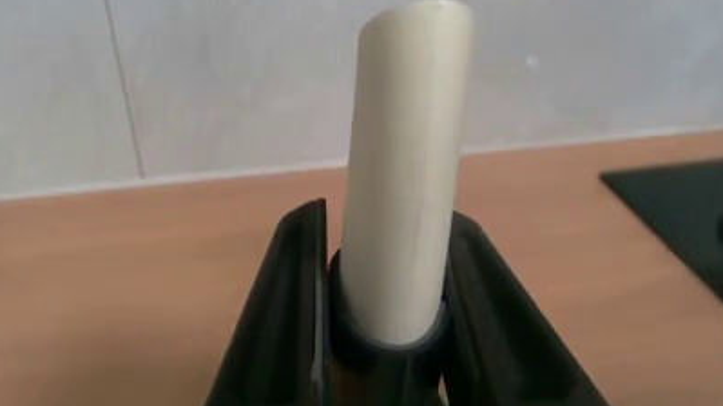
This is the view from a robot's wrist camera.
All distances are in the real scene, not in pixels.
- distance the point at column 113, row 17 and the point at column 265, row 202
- 23.1 cm
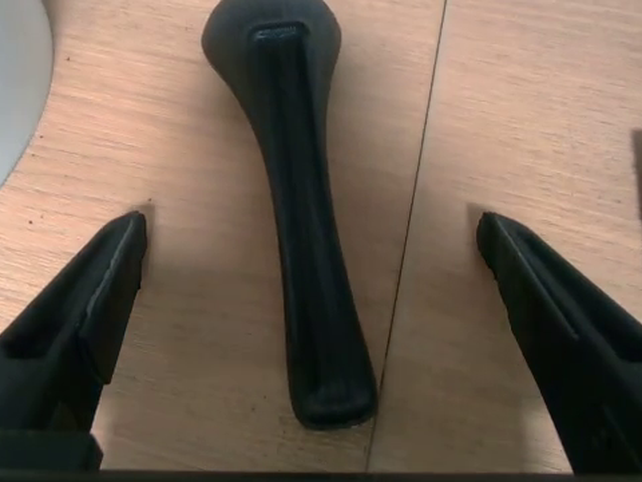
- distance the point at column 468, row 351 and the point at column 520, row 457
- 3.5 cm
